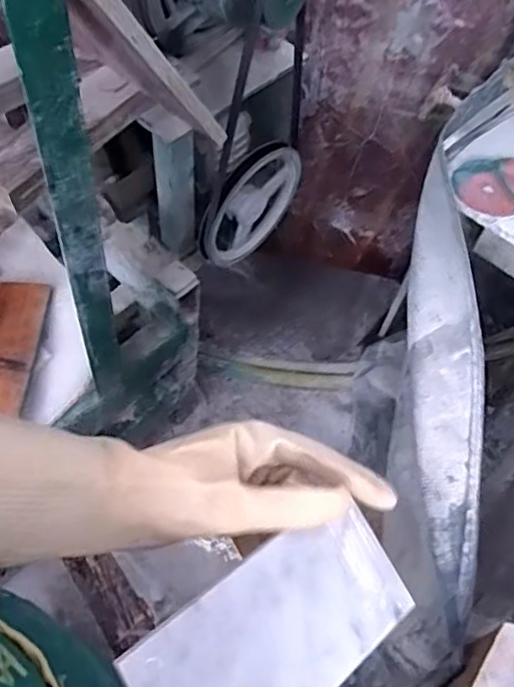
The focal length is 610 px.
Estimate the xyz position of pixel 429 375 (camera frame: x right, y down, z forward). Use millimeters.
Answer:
(202, 37, 732)

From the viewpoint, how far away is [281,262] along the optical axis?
5.313 ft

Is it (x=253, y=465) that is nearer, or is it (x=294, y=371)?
(x=253, y=465)

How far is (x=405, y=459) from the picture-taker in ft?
3.014

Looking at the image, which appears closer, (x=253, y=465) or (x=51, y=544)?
(x=51, y=544)

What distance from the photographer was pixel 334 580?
33.9 cm

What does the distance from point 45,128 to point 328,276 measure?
1160 millimetres

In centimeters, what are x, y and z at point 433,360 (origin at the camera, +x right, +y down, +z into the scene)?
(21.0, 1.9, 74.0)

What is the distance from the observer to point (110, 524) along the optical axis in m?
0.320

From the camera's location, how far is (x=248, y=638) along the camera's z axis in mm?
305

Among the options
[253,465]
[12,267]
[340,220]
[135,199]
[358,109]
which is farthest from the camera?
[340,220]

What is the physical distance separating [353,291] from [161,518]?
129.9 centimetres

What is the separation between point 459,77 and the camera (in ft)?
3.473

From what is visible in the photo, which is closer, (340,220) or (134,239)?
(134,239)

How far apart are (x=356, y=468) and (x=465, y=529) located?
31.0cm

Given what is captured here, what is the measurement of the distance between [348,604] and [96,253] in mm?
482

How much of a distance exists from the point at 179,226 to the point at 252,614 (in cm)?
69.4

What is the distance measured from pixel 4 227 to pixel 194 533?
0.848 m

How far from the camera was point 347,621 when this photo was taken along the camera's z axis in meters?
0.334

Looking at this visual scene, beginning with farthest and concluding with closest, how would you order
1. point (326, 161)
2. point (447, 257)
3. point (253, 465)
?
1. point (326, 161)
2. point (447, 257)
3. point (253, 465)

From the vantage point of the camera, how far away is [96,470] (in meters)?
0.323

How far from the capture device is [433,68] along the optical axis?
3.463 feet

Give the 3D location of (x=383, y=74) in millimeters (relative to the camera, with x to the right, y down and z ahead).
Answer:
(227, -483, 1083)
